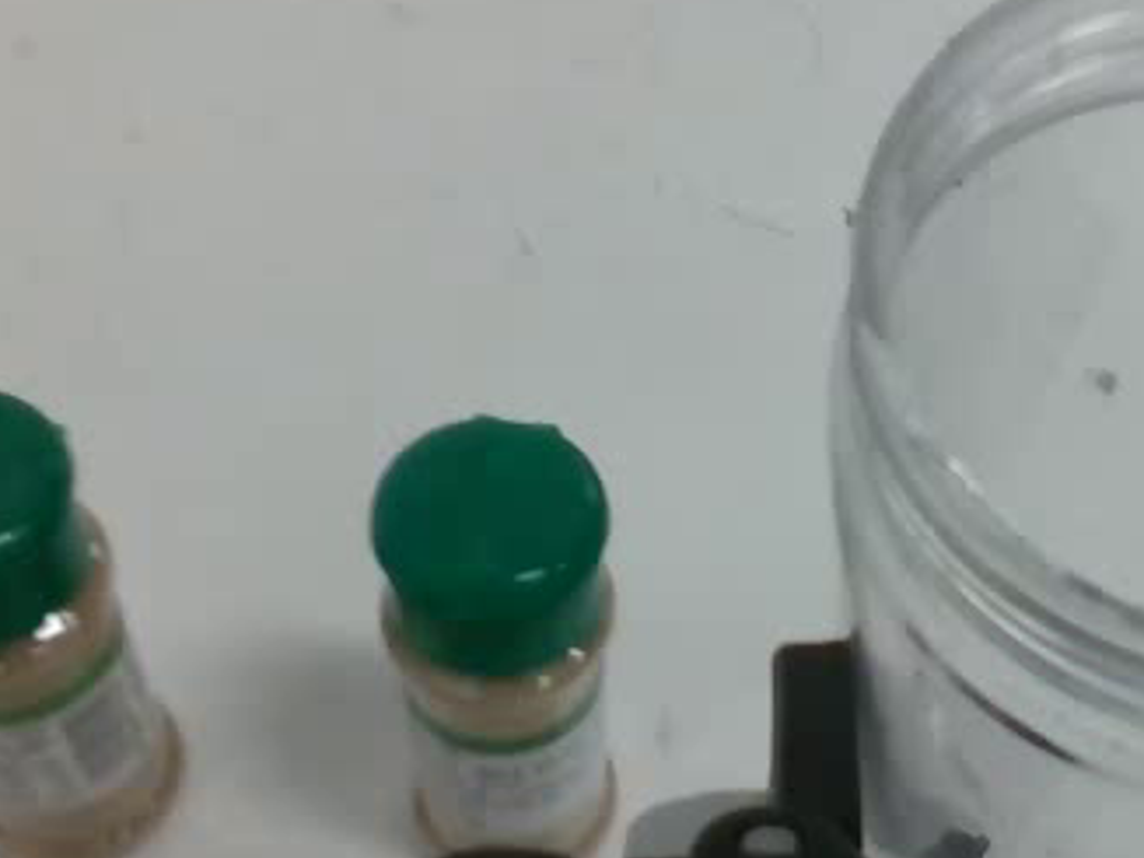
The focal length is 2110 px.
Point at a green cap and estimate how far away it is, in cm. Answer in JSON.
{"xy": [491, 516], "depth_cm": 31.8}
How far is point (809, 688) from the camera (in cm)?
18.2
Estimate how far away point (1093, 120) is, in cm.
17.1
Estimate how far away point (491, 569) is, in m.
0.313
